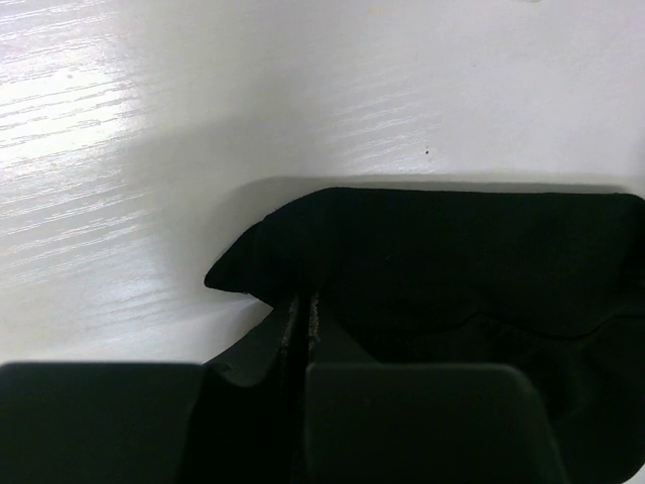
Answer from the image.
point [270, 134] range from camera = 0.122 metres
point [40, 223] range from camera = 0.114 metres
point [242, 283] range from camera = 0.139 metres
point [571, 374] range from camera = 0.198 metres
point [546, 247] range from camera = 0.175 metres
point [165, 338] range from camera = 0.144 metres
